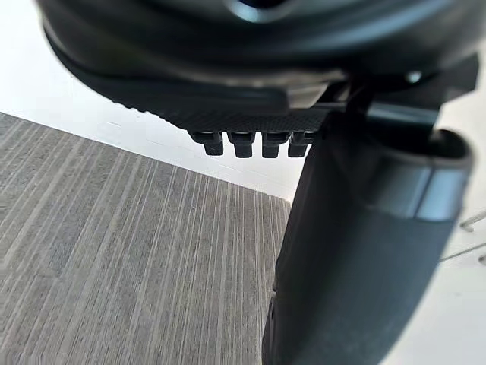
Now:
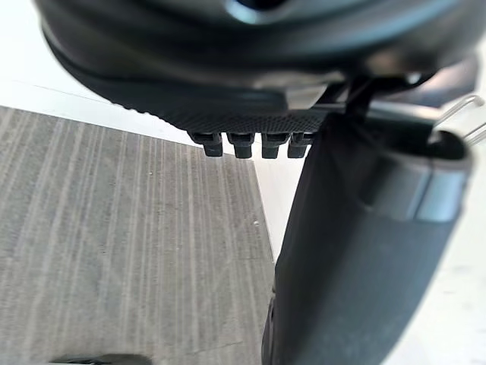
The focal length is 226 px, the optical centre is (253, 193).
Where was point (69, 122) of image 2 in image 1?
[129, 153]
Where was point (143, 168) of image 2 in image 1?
[186, 201]
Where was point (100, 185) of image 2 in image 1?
[147, 214]
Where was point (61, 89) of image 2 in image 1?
[128, 126]
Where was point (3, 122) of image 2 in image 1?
[73, 149]
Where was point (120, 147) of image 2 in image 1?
[169, 181]
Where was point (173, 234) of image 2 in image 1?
[206, 271]
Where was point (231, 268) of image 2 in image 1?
[259, 316]
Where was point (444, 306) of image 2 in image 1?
out of view
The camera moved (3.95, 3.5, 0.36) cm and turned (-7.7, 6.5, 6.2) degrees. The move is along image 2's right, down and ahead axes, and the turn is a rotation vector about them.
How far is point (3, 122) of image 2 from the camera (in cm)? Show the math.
In image 1: (73, 149)
Lens distortion: too large to triangulate
Depth by eye: about 57.6 cm
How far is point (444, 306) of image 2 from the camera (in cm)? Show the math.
In image 1: out of view, so can't triangulate
Depth by eye: about 35.6 cm
